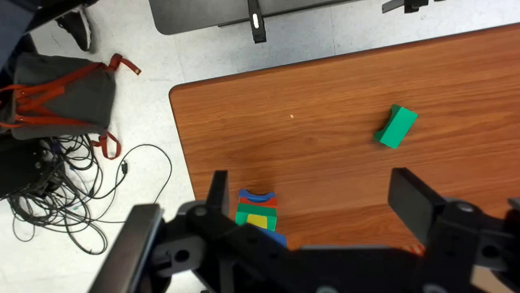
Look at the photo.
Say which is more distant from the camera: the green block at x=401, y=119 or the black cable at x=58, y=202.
The black cable
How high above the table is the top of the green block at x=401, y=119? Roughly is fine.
Approximately 3 centimeters
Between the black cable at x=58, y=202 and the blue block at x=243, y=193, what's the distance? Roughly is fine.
Approximately 133 centimeters
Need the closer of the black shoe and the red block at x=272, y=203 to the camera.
The red block
